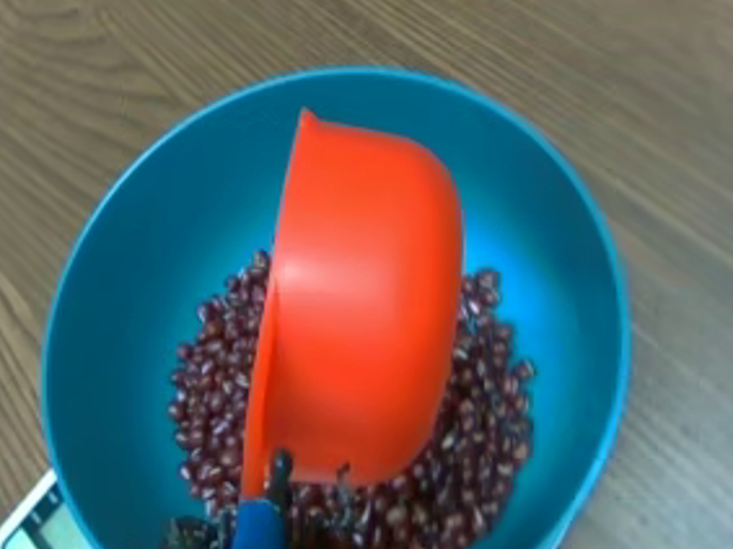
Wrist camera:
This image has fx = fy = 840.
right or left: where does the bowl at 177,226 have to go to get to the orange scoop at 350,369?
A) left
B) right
B) right
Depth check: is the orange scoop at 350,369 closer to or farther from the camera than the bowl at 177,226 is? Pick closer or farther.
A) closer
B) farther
A) closer
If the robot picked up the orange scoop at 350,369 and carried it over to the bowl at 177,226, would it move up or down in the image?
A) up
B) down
A) up
